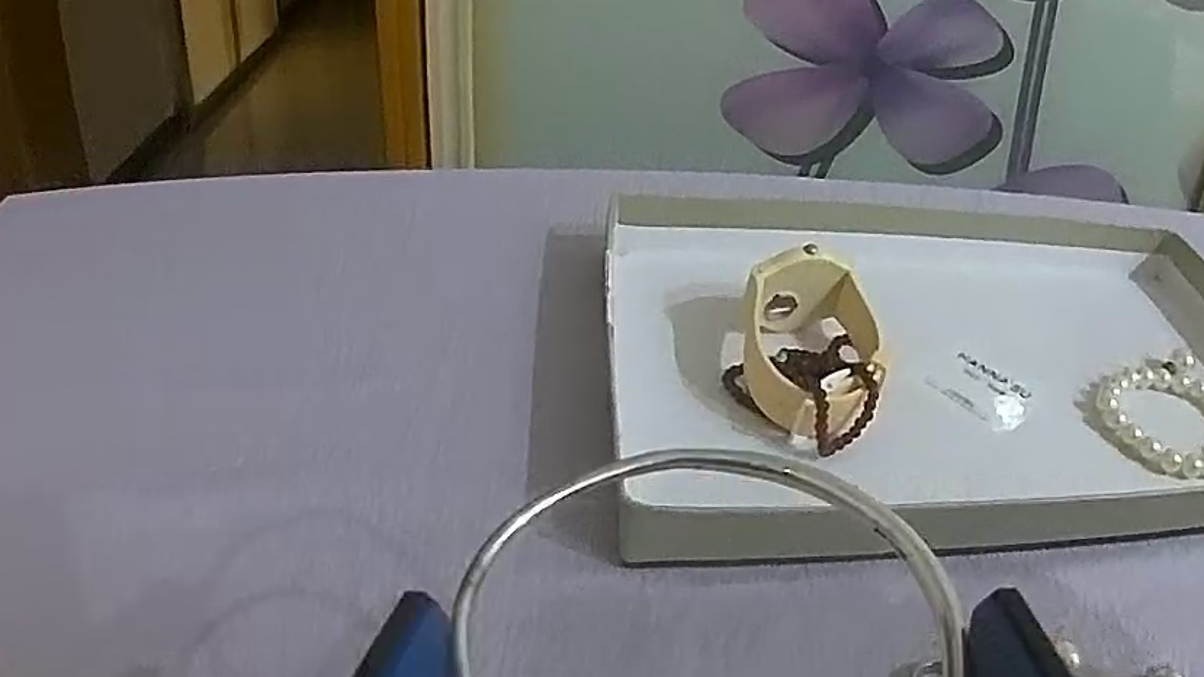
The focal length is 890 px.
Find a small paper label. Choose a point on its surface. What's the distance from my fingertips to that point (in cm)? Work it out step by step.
Where the fingertips would meet: pixel (713, 616), depth ≈ 13.1 cm
Small paper label: pixel (972, 384), depth ≈ 34.7 cm
Forward = object depth − fingertip depth = 34.7 − 13.1 = 21.6 cm
Right of the fingertips ≈ 10.3 cm
Down from the fingertips ≈ -3.5 cm
Total distance = √(forward² + right² + down²) = √(21.6² + 10.3² + (-3.5)²) = 24.2 cm
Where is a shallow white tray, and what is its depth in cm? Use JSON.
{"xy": [1044, 298], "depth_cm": 40.5}
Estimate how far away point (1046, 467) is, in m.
0.311
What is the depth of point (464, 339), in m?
0.341
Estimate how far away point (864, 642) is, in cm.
24.6
